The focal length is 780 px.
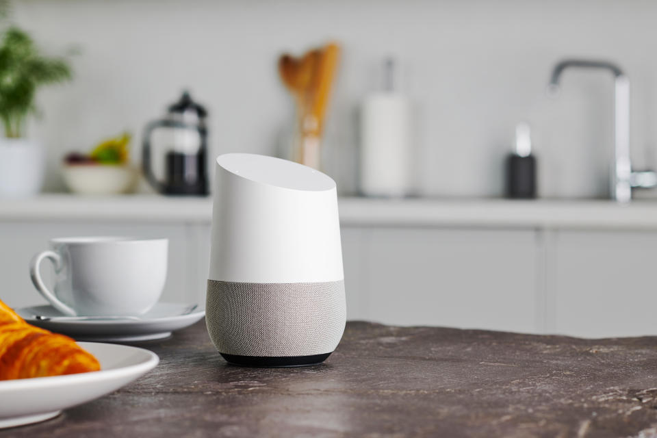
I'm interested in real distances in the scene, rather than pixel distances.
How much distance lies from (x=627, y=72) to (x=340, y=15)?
0.96 metres

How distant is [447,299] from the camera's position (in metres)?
2.10

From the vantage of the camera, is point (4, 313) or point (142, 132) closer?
point (4, 313)

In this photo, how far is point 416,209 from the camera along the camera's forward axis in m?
2.09

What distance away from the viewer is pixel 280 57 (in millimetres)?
2656

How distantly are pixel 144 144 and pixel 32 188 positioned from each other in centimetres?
41

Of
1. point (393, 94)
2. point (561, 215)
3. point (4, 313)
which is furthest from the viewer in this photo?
point (393, 94)

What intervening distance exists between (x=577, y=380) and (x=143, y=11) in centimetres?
242

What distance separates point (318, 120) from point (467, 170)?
525 mm

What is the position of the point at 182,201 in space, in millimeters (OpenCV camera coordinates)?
(-406, -49, 2176)

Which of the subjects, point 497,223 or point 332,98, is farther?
point 332,98

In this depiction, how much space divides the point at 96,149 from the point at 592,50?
64.7 inches

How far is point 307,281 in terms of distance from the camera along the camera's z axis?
640 mm

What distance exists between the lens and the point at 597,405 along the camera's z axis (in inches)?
20.6

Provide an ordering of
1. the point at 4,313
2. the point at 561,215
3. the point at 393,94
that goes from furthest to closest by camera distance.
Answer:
the point at 393,94
the point at 561,215
the point at 4,313

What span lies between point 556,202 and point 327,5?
105cm

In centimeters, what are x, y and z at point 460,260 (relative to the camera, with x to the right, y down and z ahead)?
(35, 11, 208)

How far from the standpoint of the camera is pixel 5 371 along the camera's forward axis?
1.63 feet

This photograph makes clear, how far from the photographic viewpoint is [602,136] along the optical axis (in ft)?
8.39

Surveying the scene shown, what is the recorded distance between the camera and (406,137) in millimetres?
2496

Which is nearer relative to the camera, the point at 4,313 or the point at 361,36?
the point at 4,313

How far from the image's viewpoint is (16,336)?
50 cm

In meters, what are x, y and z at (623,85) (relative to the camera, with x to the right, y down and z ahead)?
(0.91, -0.41, 2.41)
